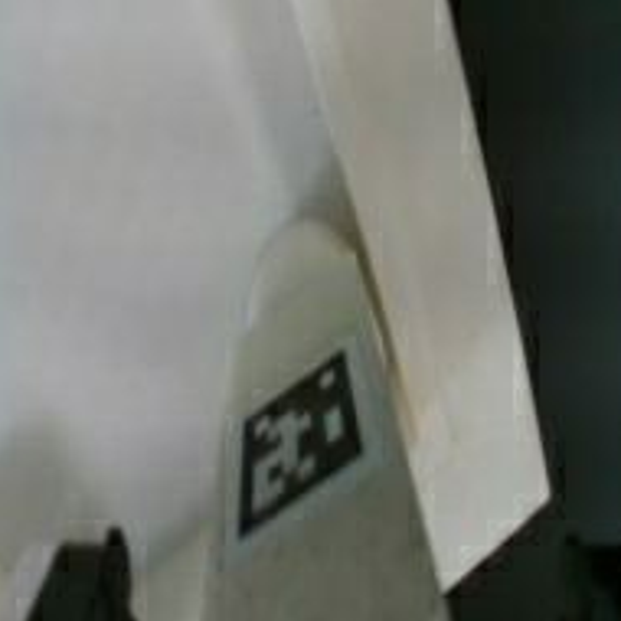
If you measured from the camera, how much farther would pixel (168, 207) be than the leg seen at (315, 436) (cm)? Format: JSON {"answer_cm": 5}
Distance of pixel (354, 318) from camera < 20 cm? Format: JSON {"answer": true}
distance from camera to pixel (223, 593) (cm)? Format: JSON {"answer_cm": 7}
